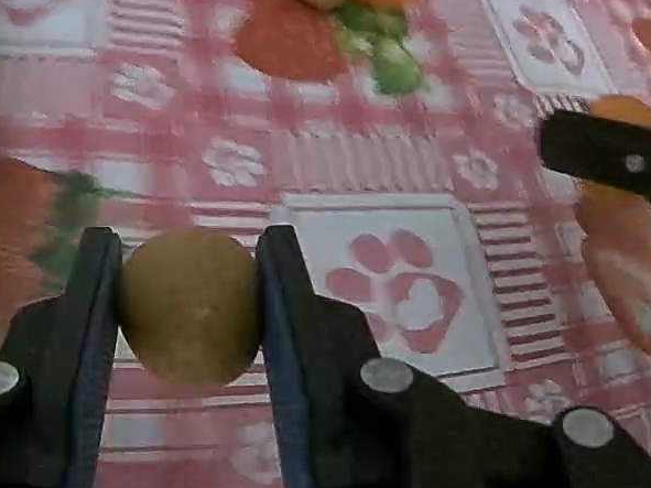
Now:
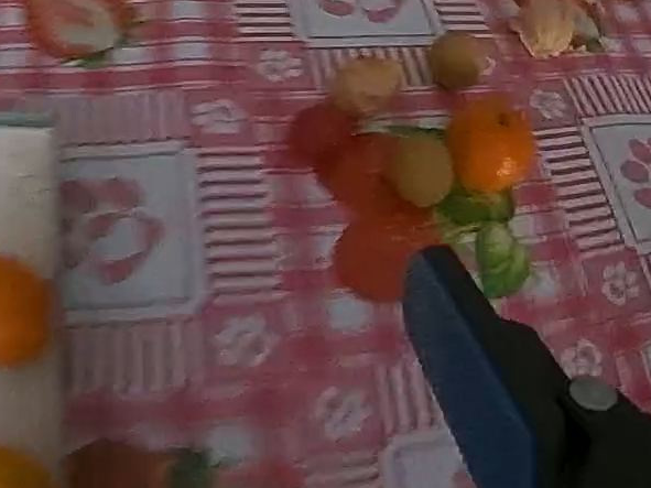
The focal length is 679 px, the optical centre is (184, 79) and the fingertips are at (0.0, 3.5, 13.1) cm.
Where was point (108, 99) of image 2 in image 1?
out of view
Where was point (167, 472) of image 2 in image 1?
[53, 195]
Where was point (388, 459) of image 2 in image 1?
[281, 214]
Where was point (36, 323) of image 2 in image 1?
out of view
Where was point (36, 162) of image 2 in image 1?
out of view
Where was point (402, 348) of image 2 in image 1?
[298, 118]
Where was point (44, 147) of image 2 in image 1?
out of view
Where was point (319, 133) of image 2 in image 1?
out of view
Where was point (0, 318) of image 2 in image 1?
out of view
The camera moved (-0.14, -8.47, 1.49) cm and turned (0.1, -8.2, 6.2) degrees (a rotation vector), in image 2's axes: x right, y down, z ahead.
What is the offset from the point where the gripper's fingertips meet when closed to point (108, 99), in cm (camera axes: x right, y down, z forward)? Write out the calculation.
Same point in image 1: out of view, so can't triangulate
Estimated depth ≈ 27.7 cm
Right of the camera = (x - centre x) × depth / focal length = (108 - 184) × 27.7 / 679 = -3.1 cm
Down from the camera = (y - centre y) × depth / focal length = (99 - 79) × 27.7 / 679 = 0.8 cm
From the fingertips = (right, down, depth) - fingertips = (-3.1, 0.8, 27.7) - (0.0, 3.5, 13.1) = (-3.1, -2.7, 14.6) cm
Between the fingers? no
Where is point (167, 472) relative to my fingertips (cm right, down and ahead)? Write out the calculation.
Same point in image 1: (53, 195)
Lens distortion: too large to triangulate
Estimated depth ≈ 18.5 cm
Right of the camera ≈ -0.5 cm
Down from the camera ≈ 12.2 cm
From the fingertips = (right, down, depth) - fingertips = (-0.5, 12.2, 18.5) - (0.0, 3.5, 13.1) = (-0.5, 8.7, 5.4) cm
Between the fingers? no
